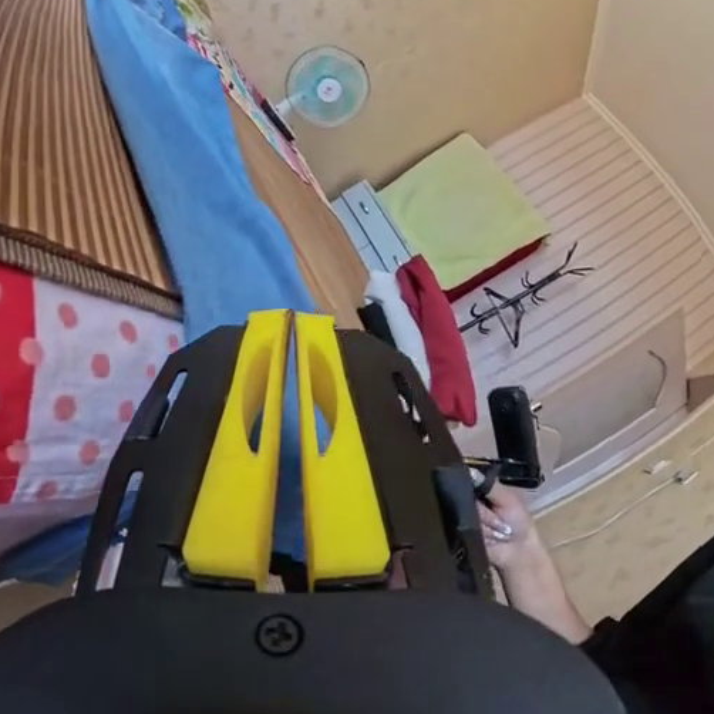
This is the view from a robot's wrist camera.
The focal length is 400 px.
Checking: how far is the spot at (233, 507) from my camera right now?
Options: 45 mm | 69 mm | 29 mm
69 mm
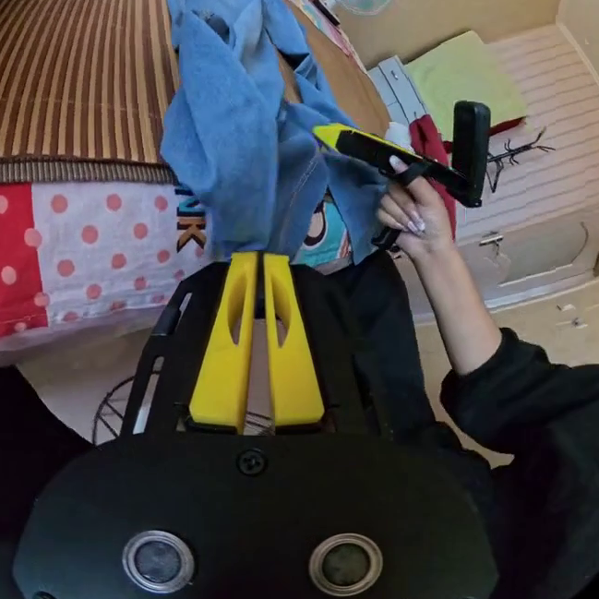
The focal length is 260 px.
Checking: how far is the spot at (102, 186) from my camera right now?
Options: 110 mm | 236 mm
110 mm
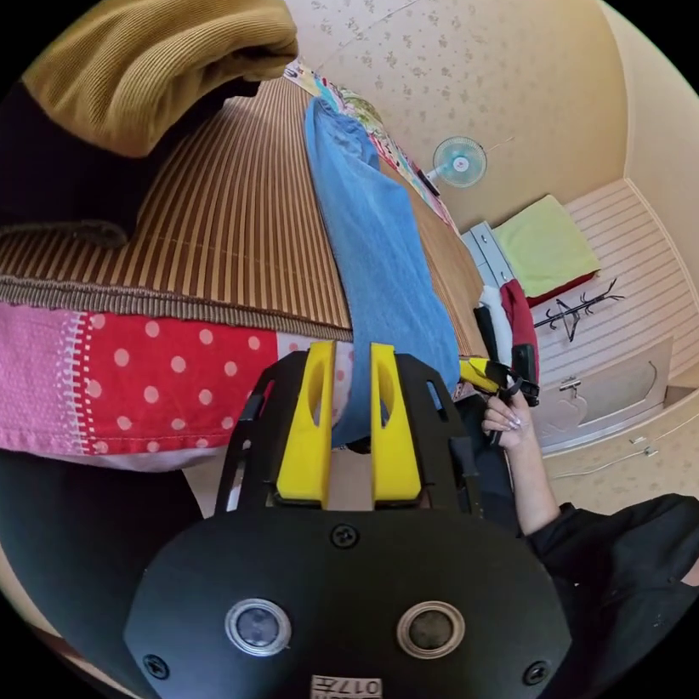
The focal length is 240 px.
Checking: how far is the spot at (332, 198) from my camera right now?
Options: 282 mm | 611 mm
282 mm
